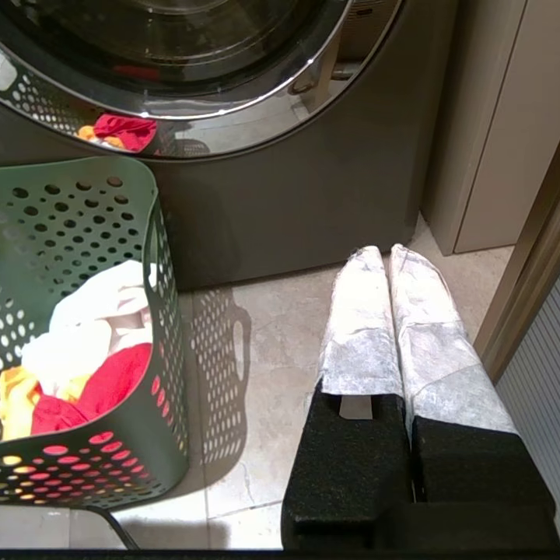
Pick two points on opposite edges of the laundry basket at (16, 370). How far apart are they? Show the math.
Real span ≈ 38.7 cm
Opposite edges: (16, 167), (16, 502)
Span in pixels = 502 − 167 = 335 px
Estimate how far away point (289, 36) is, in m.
0.596
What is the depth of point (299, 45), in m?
0.586
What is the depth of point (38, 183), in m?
0.622
